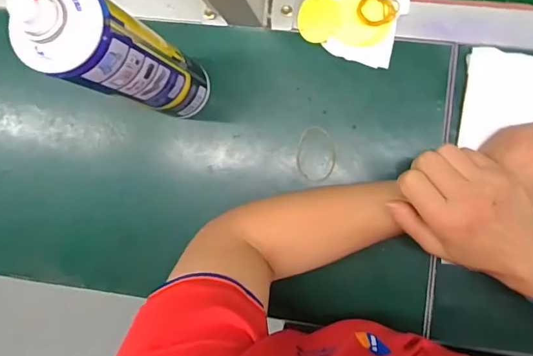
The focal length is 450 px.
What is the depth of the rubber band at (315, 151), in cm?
46.8
